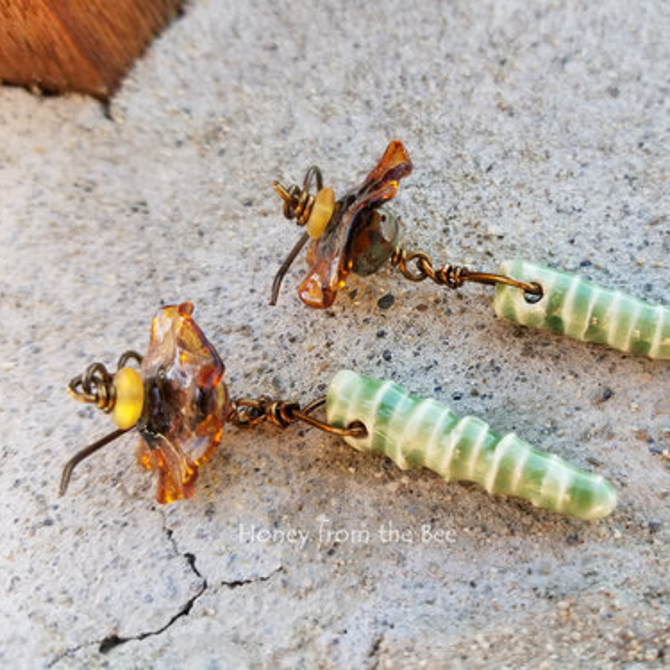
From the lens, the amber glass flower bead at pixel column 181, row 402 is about 136 millimetres away.
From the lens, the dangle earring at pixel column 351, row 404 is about 139 millimetres away.
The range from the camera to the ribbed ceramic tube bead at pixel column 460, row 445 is 136 millimetres.
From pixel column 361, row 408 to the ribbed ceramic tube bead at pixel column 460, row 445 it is 11 millimetres.
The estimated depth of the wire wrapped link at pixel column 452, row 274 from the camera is 152 millimetres.
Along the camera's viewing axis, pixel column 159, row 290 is 159 millimetres out.
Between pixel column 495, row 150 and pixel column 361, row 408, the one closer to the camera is pixel column 361, row 408.
